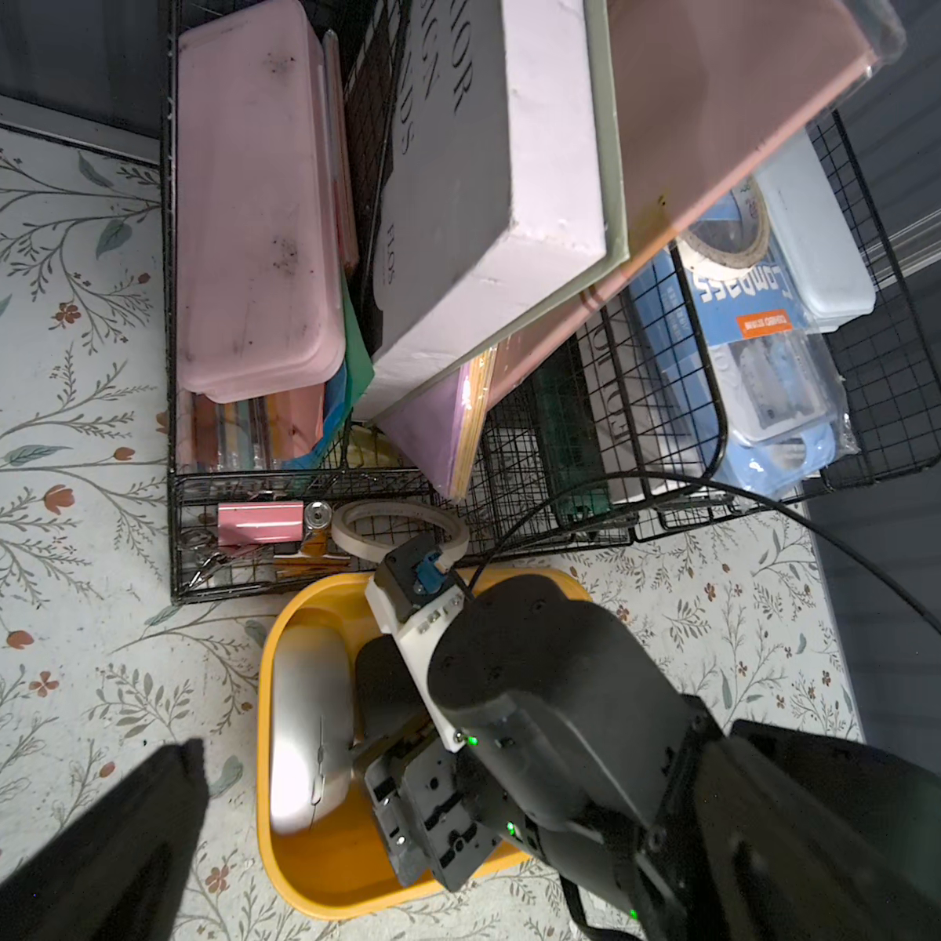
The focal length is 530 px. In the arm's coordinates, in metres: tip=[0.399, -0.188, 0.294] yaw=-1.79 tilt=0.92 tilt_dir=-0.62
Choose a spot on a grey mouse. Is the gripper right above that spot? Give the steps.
Grey mouse: pixel (312, 736)
Going straight down, the gripper lands at: (241, 704)
Offset right in the picture: about 0.038 m
Offset up in the picture: about -0.016 m
Picture right, in the arm's axes = (cos(yaw), sin(yaw)) = (cos(-1.79), sin(-1.79)) = (-0.217, -0.976)
Picture up, in the arm's axes = (-sin(yaw), cos(yaw)) = (0.976, -0.217)
Move = offset right * picture right + offset up * picture up = 0.038 * (-0.217, -0.976) + (-0.016) * (0.976, -0.217) = (-0.024, -0.034) m
Goal = tip + move = (0.399, -0.188) + (-0.024, -0.034) = (0.375, -0.222) m
Length of the move = sqrt((-0.024)^2 + (-0.034)^2) = 0.042 m
Lined up (within 0.02 m)? 0.042 >= 0.02, so no
